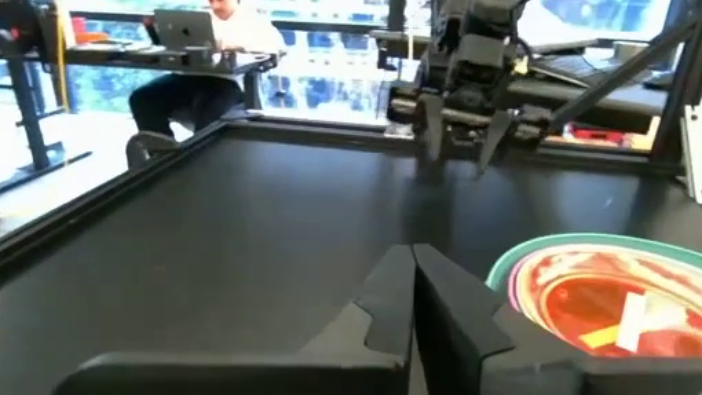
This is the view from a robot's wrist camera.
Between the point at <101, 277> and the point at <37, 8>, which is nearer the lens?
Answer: the point at <101, 277>
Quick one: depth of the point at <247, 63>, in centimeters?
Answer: 226.7cm
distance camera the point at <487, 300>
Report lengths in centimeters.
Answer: 7.4cm
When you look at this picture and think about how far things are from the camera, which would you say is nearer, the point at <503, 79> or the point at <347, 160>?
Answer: the point at <503, 79>
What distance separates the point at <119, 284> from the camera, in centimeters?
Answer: 39.7cm
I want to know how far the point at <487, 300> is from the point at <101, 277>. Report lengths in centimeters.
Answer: 41.8cm
